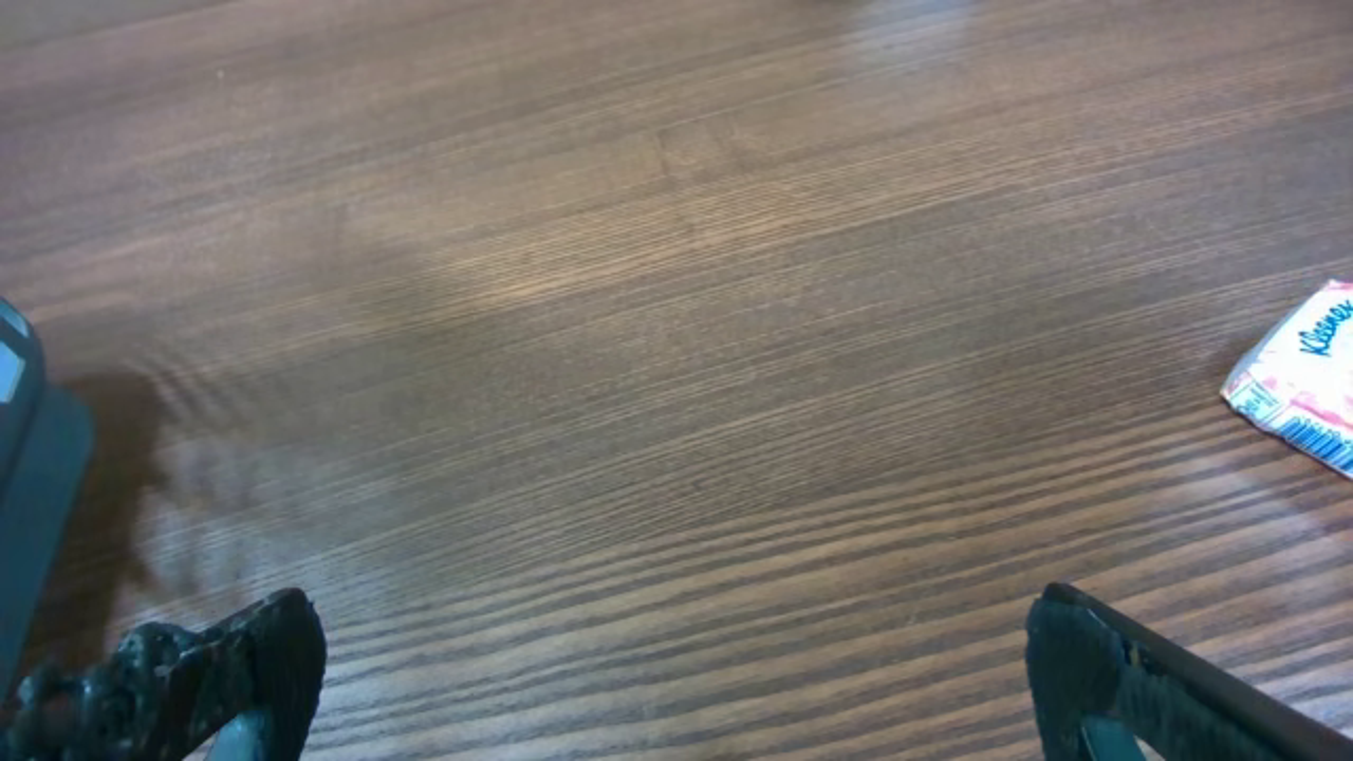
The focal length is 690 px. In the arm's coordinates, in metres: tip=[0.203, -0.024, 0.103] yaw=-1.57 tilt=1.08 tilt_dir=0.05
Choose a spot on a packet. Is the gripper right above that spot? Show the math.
Packet: at (1301, 381)
Going straight down, the gripper lands at: (720, 747)
Gap right in the picture ~ 0.185 m
Gap up in the picture ~ 0.096 m
Picture right, in the arm's axes = (cos(yaw), sin(yaw)) = (cos(-1.57), sin(-1.57)) = (0.001, -1.000)
Picture up, in the arm's axes = (-sin(yaw), cos(yaw)) = (1.000, 0.001)
Move = gap right * picture right + gap up * picture up = 0.185 * (0.001, -1.000) + 0.096 * (1.000, 0.001) = (0.096, -0.185) m
Target = tip + move = (0.203, -0.024) + (0.096, -0.185) = (0.299, -0.209) m
Length of the move = sqrt(0.096**2 + (-0.185)**2) = 0.208 m
Lined up (within 0.02 m)? 0.208 >= 0.02, so no
